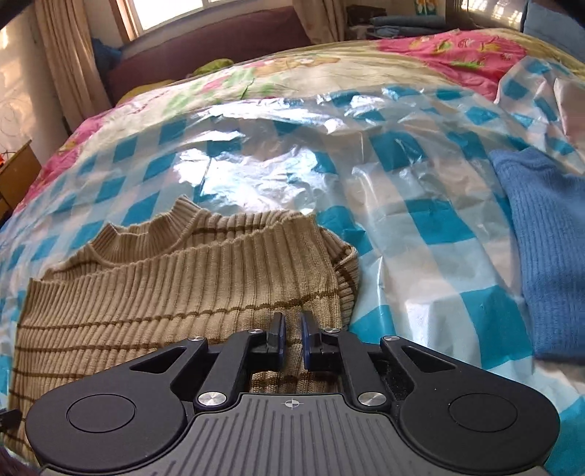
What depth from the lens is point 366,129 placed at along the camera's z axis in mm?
308

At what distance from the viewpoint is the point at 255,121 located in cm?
37.4

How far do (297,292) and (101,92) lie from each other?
2.485 meters

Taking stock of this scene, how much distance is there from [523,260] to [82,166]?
30.05 inches

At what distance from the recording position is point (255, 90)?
1.620ft

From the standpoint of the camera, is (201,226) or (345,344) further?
(201,226)

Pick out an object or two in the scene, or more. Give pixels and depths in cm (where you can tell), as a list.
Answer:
- floral bedspread [457, 51]: 48.7 cm
- blue knit garment [548, 248]

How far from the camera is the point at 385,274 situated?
18.7cm

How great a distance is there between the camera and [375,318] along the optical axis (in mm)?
154

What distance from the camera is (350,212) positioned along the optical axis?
0.239 metres

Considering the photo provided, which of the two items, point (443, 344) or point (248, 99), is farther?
point (248, 99)

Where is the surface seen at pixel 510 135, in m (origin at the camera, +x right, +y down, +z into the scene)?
(0.302, -0.163, 0.262)

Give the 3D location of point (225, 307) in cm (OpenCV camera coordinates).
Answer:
(-4.8, 3.9, 18.4)

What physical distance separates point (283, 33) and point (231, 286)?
2.058 metres

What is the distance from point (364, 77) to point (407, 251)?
516 mm

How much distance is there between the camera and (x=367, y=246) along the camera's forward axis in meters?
0.205

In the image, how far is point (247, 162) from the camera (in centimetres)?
33.3

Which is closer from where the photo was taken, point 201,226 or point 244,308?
point 244,308
